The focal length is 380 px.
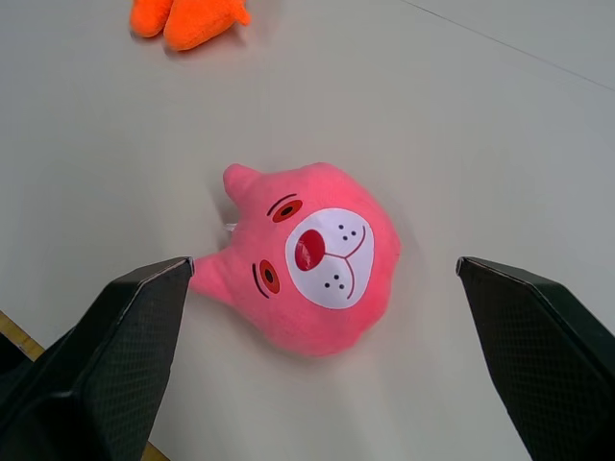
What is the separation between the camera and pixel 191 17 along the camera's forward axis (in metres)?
0.289

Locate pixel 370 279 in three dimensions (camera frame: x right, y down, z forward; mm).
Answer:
(32, 24, 183)

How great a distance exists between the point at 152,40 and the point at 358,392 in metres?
0.329

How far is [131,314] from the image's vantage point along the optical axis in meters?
0.068

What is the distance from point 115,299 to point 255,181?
0.142 meters

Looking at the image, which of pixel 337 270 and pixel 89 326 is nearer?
pixel 89 326

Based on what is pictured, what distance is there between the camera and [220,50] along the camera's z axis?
33.0 cm

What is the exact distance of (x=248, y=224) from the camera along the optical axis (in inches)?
7.72

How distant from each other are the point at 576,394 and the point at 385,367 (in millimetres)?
157

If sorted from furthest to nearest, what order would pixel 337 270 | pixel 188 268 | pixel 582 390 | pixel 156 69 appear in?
pixel 156 69
pixel 337 270
pixel 188 268
pixel 582 390

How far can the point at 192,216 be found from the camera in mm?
256

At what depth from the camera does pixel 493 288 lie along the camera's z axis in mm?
86

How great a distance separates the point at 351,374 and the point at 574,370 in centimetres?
16.1

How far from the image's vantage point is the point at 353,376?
0.209m

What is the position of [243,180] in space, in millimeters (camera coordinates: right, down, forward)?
(-33, -27, 210)

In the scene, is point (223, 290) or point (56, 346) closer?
point (56, 346)

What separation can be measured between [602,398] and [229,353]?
0.184 meters

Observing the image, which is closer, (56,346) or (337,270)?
(56,346)

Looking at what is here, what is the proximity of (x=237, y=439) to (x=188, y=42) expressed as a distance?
0.279 meters

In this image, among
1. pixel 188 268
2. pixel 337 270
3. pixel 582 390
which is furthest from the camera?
pixel 337 270

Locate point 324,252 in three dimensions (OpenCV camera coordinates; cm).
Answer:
(1.0, 1.1, 17.9)

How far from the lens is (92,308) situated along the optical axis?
68 mm

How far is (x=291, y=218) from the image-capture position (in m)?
0.186
